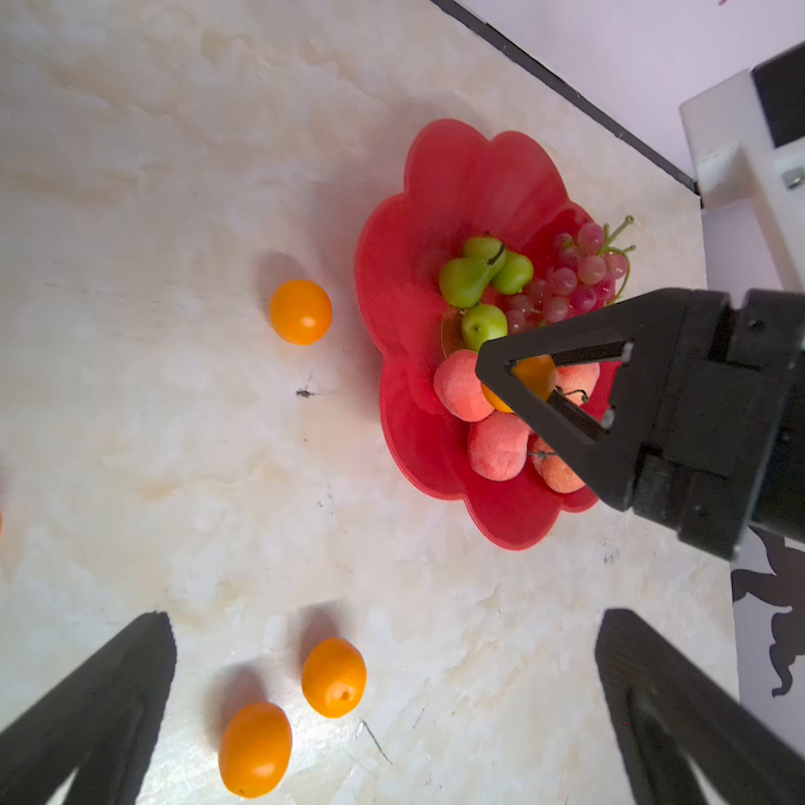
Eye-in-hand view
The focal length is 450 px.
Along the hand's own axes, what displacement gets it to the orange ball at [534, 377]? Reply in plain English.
To bring the fingertips to the orange ball at [534, 377], the gripper must move 0.066m to the right, 0.005m up and 0.108m forward.

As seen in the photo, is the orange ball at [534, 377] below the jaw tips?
No.

